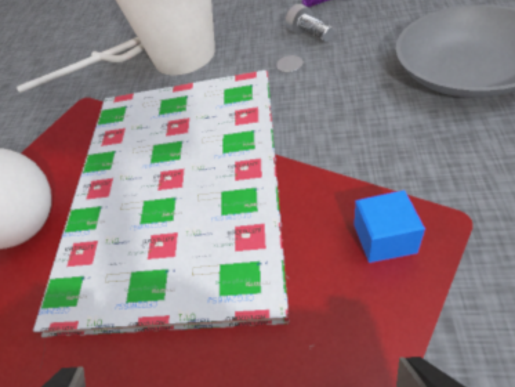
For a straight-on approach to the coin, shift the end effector 58 millimetres right and 120 millimetres up.
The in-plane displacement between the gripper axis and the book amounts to 32 millimetres left and 21 millimetres up.
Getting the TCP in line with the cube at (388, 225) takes 78 millimetres right and 33 millimetres up.
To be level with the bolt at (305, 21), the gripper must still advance 255 millimetres.
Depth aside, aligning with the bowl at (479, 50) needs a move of 187 millimetres right and 127 millimetres up.
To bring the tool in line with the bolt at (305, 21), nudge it right.
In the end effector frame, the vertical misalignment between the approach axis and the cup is 161 millimetres up.
